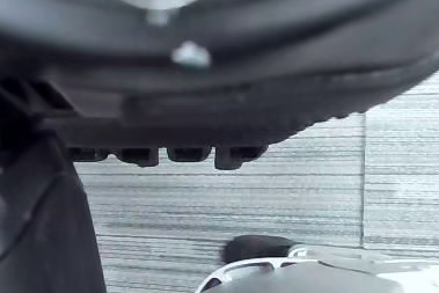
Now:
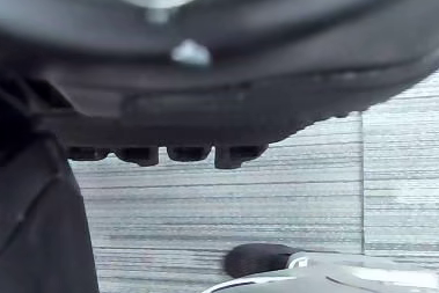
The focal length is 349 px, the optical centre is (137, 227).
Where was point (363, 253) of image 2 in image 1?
[361, 246]
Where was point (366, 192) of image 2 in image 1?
[367, 186]
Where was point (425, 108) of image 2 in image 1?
[427, 104]
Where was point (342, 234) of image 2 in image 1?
[341, 227]
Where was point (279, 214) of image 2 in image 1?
[280, 206]
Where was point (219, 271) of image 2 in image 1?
[218, 261]
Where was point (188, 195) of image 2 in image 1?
[188, 184]
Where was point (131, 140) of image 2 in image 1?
on the gripper
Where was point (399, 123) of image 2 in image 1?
[401, 118]
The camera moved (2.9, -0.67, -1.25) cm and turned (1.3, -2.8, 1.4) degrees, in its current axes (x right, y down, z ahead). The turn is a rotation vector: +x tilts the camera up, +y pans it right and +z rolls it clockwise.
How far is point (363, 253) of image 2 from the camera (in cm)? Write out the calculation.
Same point in image 1: (361, 246)
Lens distortion: small
Without the rotation = (361, 246) rotated by (-1.3, 2.8, -1.4) degrees = (387, 249)
Disparity in x = 387 - 363 = 24 px
Pixels from centre = 387 - 137 = 250 px
Depth = (focal length × move right - pixels from centre × move ahead) / disparity = (349 × 2.9 - 250 × (-1.25)) / 24 = (1012.1 - (-312.5)) / 24 = 1324.6 / 24 = 55.2 cm
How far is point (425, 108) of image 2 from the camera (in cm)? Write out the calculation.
Same point in image 1: (427, 104)
Lens distortion: small
Without the rotation = (427, 104) rotated by (-1.3, 2.8, -1.4) degrees = (451, 100)
Disparity in x = 451 - 425 = 26 px
Pixels from centre = 451 - 137 = 314 px
Depth = (focal length × move right - pixels from centre × move ahead) / disparity = (349 × 2.9 - 314 × (-1.25)) / 26 = (1012.1 - (-392.5)) / 26 = 1404.6 / 26 = 54.0 cm
